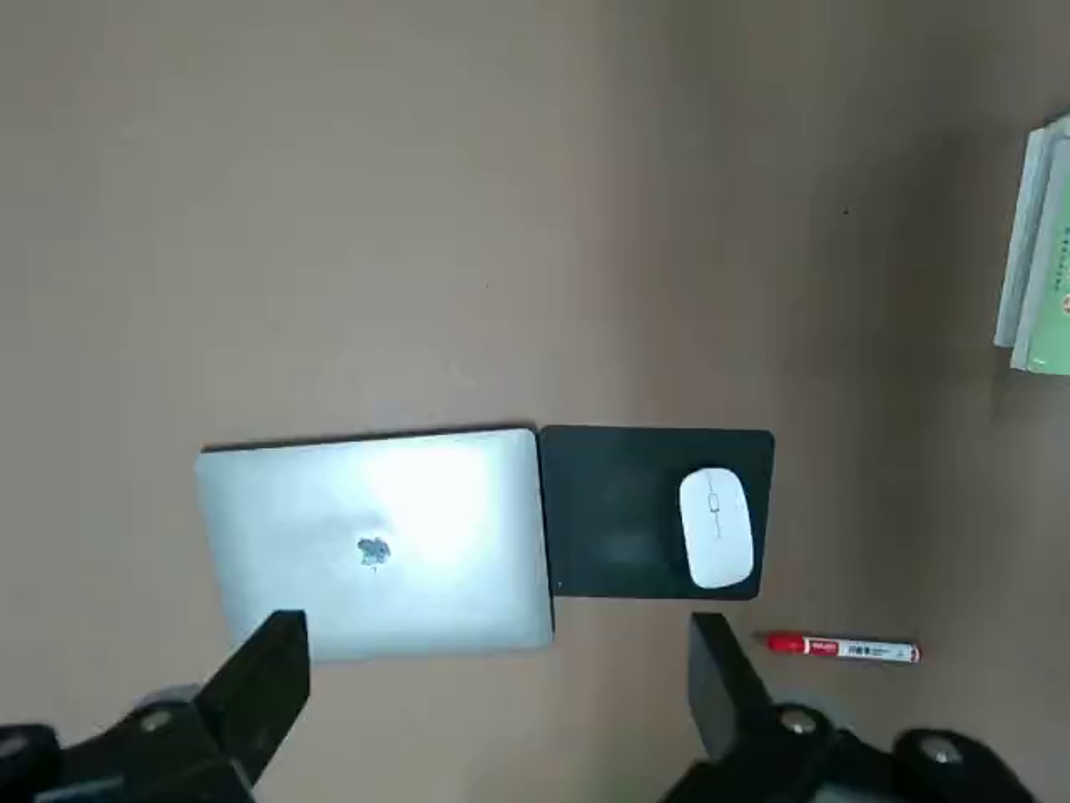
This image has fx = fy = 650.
**how long is the thing, the laptop
Round it. Use a full sentence.**
Taking its longest dimension, the laptop measures about 31 cm.

**Tell me the distance between the book seen at (1034, 300) and the laptop seen at (407, 544). Round it. Use a full sentence.**
Taking depth into account, the book seen at (1034, 300) and the laptop seen at (407, 544) are 56 cm apart.

**i need the depth for the laptop
Round it. Use a full sentence.**
The distance from the camera to the laptop is 59 cm.

